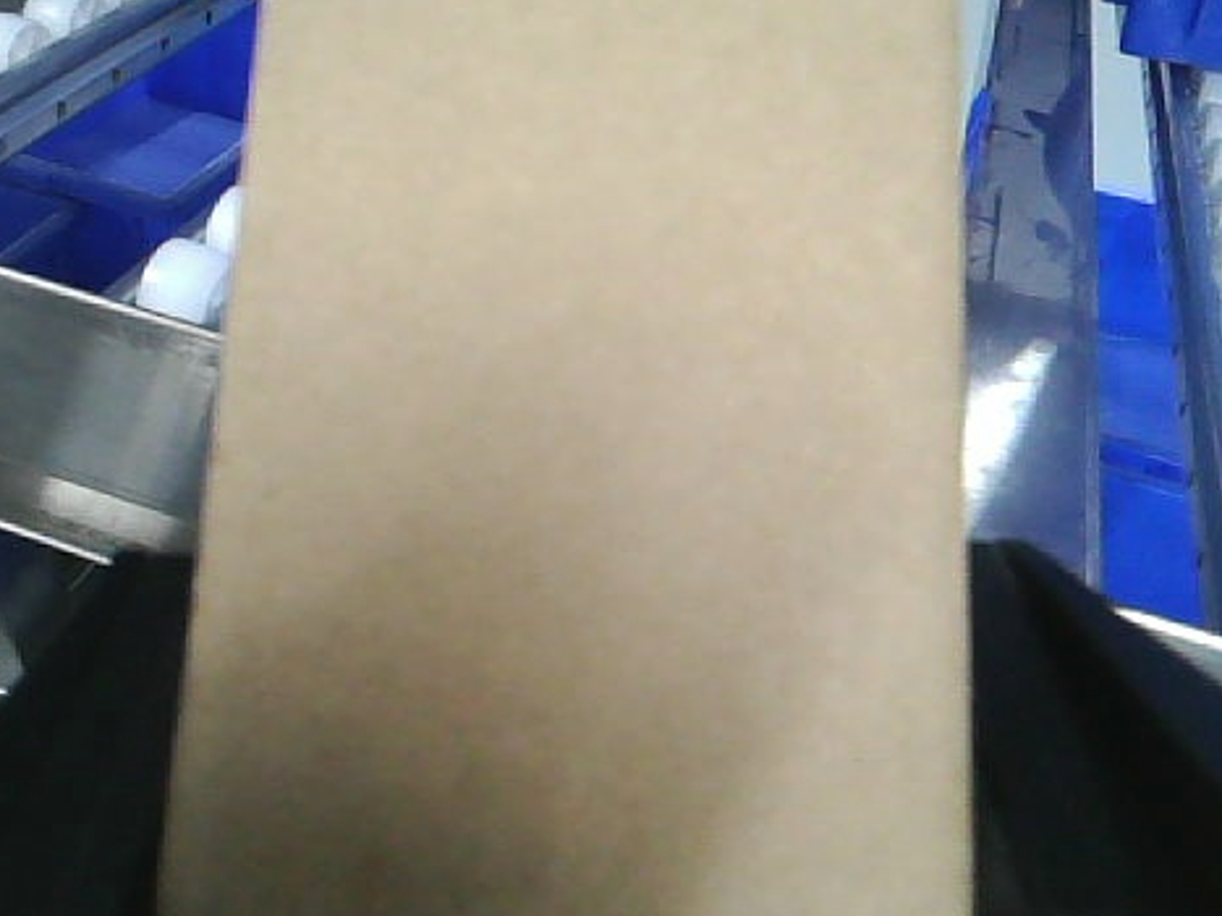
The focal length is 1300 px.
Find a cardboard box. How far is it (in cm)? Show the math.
Position in the image: (582, 297)
Opposite edges: (228, 321), (961, 321)
Span in the image = 961 - 228 = 733 px
Real span ≈ 4.9 cm
Distance from the camera = focal length * real span / span in the image = 1300 * 4.9 / 733 = 8.7 cm
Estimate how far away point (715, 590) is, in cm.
8.4
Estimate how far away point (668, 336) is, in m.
0.086
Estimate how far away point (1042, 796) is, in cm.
8.1
